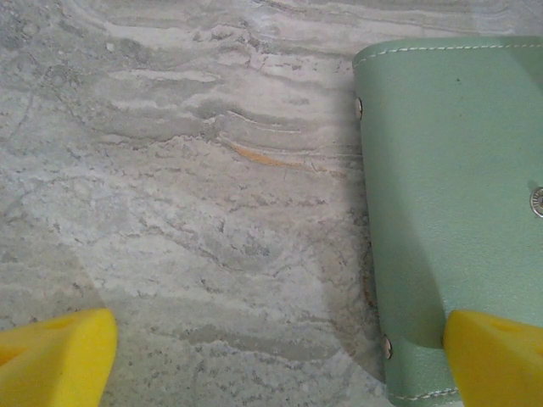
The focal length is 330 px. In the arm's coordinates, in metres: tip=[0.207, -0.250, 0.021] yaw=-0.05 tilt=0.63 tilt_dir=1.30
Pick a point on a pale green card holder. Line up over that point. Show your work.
Pale green card holder: at (451, 122)
Where the gripper would land: (275, 323)
Error right in the picture ≈ 0.049 m
Error up in the picture ≈ 0.060 m
Picture right, in the arm's axes = (cos(yaw), sin(yaw)) = (cos(-0.05), sin(-0.05)) = (0.999, -0.050)
Picture up, in the arm's axes = (-sin(yaw), cos(yaw)) = (0.050, 0.999)
Move = error right × picture right + error up × picture up = 0.049 × (0.999, -0.050) + 0.060 × (0.050, 0.999) = (0.052, 0.057) m
Goal = tip + move = (0.207, -0.250) + (0.052, 0.057) = (0.259, -0.193) m
Length of the move = √(0.052² + 0.057²) = 0.077 m
Lined up to begin with (within 0.02 m)? 0.077 ≥ 0.02, so no
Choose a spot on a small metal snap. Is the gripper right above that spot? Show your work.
Small metal snap: at (387, 347)
Where the gripper would land: (275, 323)
Error right in the picture ≈ 0.031 m
Error up in the picture ≈ -0.005 m
Picture right, in the arm's axes = (cos(yaw), sin(yaw)) = (cos(-0.05), sin(-0.05)) = (0.999, -0.050)
Picture up, in the arm's axes = (-sin(yaw), cos(yaw)) = (0.050, 0.999)
Move = error right × picture right + error up × picture up = 0.031 × (0.999, -0.050) + (-0.005) × (0.050, 0.999) = (0.031, -0.007) m
Goal = tip + move = (0.207, -0.250) + (0.031, -0.007) = (0.238, -0.257) m
Length of the move = √(0.031² + (-0.007)²) = 0.032 m
Lined up (within 0.02 m)? 0.032 ≥ 0.02, so no
